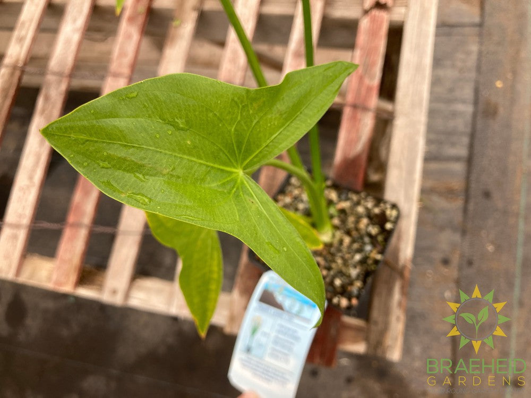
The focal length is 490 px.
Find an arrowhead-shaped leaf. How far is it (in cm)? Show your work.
Position in the image: (203, 155)
Edges: (50, 123), (269, 159)
Size in pixels = sqrt((269 - 50)**2 + (159 - 123)**2) = 222 px
True size ~ 12.5 cm
Distance from the camera = focal length * true size / size in pixels = 490 * 12.5 / 222 = 27.6 cm
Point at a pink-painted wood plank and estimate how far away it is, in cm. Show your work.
Position in the image: (123, 255)
Edges: (112, 303), (135, 209)
Size in pixels = sqrt((135 - 112)**2 + (303 - 209)**2) = 97 px
True size ~ 9.5 cm
Distance from the camera = focal length * true size / size in pixels = 490 * 9.5 / 97 = 48.0 cm
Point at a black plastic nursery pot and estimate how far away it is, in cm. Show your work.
Position in the image: (347, 242)
Edges: (326, 181), (366, 318)
Size in pixels = sqrt((366 - 326)**2 + (318 - 181)**2) = 143 px
True size ~ 12.8 cm
Distance from the camera = focal length * true size / size in pixels = 490 * 12.8 / 143 = 43.9 cm
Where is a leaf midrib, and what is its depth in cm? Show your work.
Position in the image: (153, 150)
Edges: (51, 132), (241, 170)
Size in pixels = sqrt((241 - 51)**2 + (170 - 132)**2) = 194 px
True size ~ 10.6 cm
Distance from the camera = focal length * true size / size in pixels = 490 * 10.6 / 194 = 26.8 cm
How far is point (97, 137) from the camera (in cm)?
25.8
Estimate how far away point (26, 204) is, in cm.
48.1
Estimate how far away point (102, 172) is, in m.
0.26
